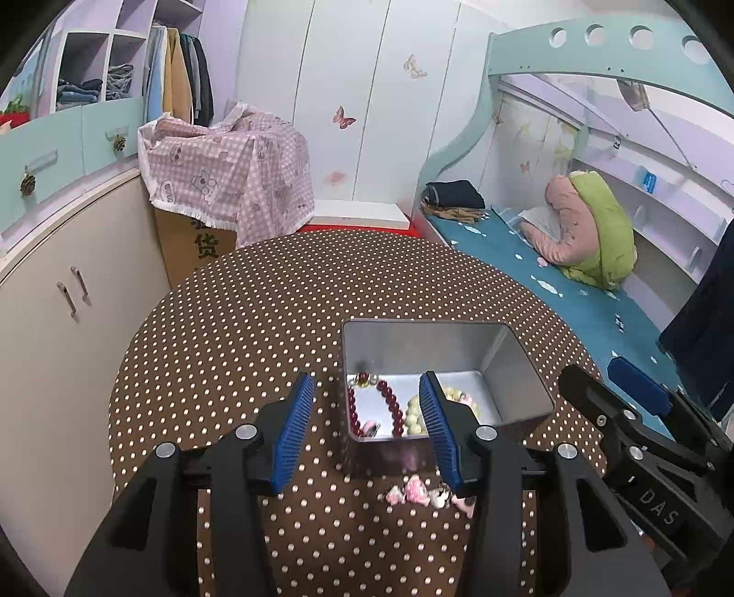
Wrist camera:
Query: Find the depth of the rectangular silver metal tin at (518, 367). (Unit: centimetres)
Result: 20.7 centimetres
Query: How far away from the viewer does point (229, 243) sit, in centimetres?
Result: 93.9 centimetres
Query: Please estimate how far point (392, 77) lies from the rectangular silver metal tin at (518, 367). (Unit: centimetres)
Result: 165.0 centimetres
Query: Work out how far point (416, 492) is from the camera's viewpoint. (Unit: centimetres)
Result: 16.5 centimetres
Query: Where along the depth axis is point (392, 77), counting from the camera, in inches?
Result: 46.7 inches
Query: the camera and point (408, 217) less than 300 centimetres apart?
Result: Yes
